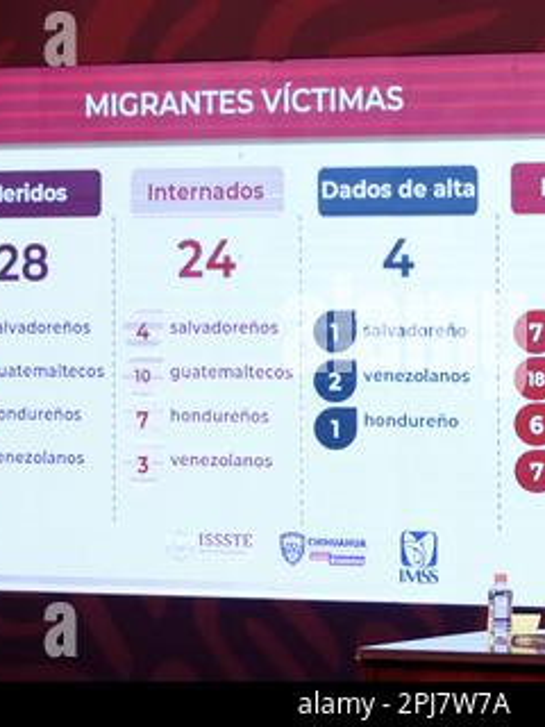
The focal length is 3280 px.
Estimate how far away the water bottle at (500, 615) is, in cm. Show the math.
Edge pixels: (500, 571), (500, 650)
Actual size ≈ 18.5 cm
Size in pixels = 650 - 571 = 79 px
Depth = focal length * actual size / size in pixels = 3280 * 18.5 / 79 = 768.1 cm
